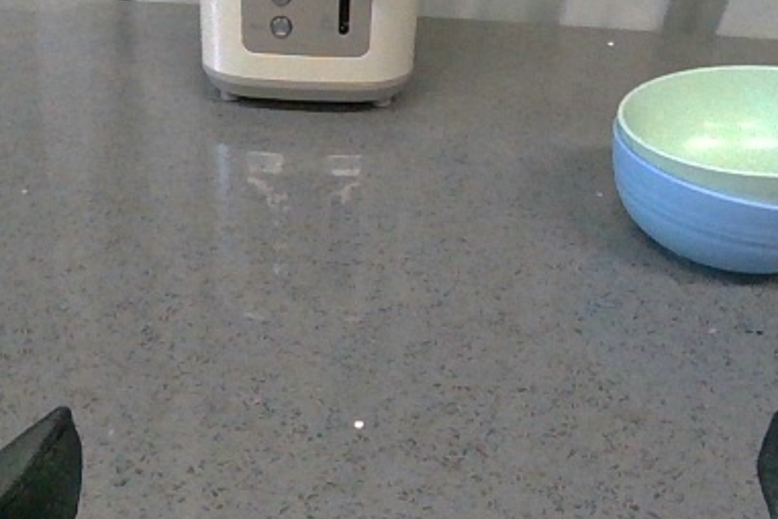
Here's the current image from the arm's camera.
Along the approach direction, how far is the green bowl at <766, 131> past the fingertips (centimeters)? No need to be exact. 36 cm.
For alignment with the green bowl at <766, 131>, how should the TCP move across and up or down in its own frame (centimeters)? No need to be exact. 24 cm to the right; 9 cm down.
